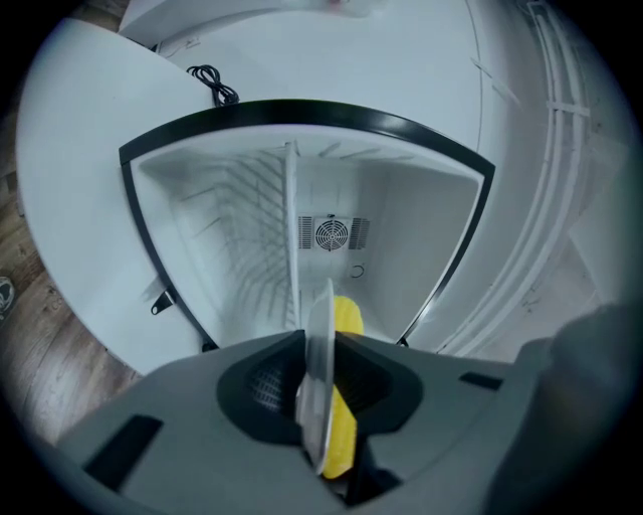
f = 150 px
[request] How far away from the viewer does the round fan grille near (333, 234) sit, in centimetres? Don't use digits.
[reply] thirty-seven centimetres
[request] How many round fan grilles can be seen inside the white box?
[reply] just one
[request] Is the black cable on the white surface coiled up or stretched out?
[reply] coiled up
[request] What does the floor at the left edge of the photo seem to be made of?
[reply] wood
